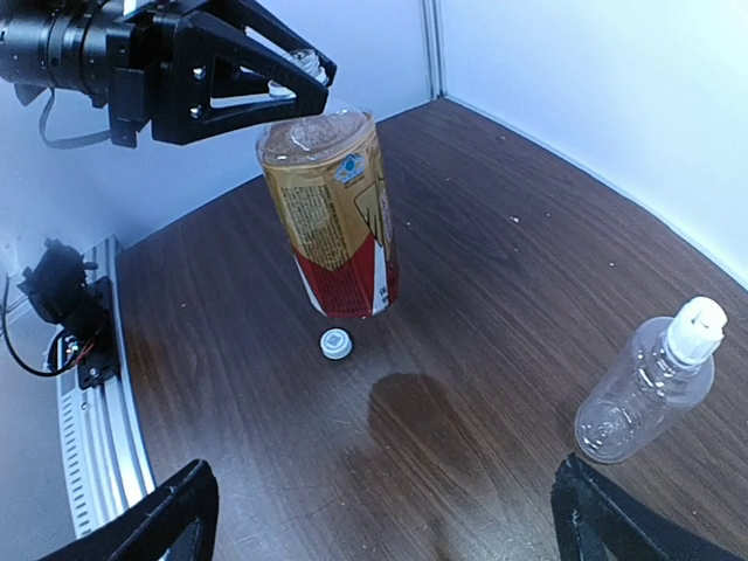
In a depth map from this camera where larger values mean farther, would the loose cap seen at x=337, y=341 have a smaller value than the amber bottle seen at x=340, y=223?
no
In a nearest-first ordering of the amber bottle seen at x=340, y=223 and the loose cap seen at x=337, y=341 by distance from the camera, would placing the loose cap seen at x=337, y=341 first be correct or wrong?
wrong
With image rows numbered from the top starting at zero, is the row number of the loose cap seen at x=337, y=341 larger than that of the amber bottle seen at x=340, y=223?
yes
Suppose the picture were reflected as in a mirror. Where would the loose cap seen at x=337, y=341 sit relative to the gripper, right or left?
right
